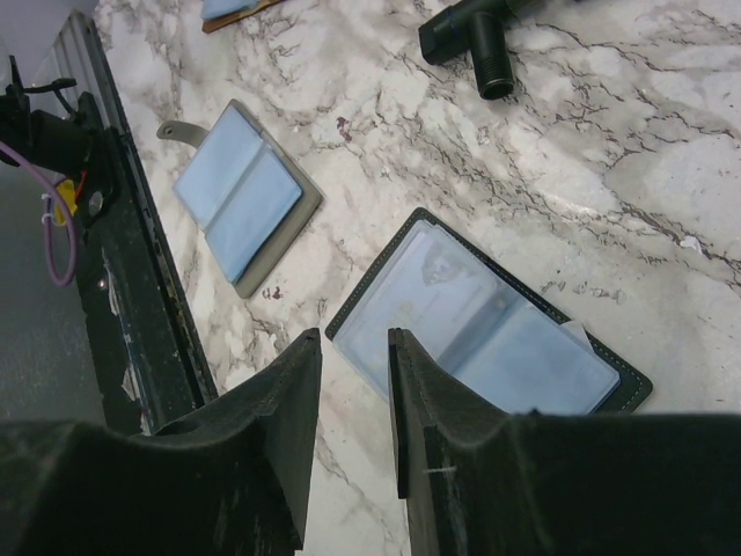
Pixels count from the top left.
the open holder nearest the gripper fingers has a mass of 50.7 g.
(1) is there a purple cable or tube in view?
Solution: yes, on the left side
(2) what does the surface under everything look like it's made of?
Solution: marble, or something printed to look like it
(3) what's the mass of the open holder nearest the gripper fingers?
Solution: 50.7 g
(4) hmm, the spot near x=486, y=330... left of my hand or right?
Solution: right
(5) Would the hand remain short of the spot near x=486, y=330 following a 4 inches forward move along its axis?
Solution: No
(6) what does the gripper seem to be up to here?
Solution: it seems to be reaching for one of the open wallet-like holders lying on the surface.
